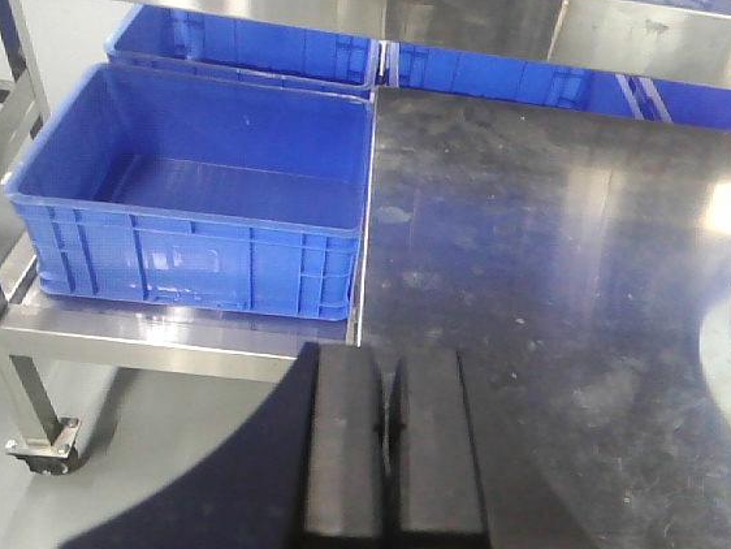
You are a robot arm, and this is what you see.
If you stretched a string from the surface at [69, 387] straight to the surface at [687, 285], how long would it be, in cm?

112.1 cm

If you stretched a string from the surface at [691, 384] straight to the surface at [124, 190], how long would it be, in cm?

87.5 cm

If you stretched a string from the surface at [13, 450] straight to the surface at [99, 104], how long would it be, in cm?

54.9 cm

The surface at [124, 190] and the surface at [69, 387]: which is further from the camera?

The surface at [69, 387] is further.

The surface at [13, 450] nearer to the lens than the surface at [691, 384]?

no

Find the depth of the surface at [360, 264]. (Unit: cm)

Close to 40.7 cm.

How far is the surface at [687, 285] from where the picture was taken, in cm?

Roughly 42.2 cm.

How far away from the viewer does the surface at [99, 104] sit, in cm?

Depth: 96.1 cm.

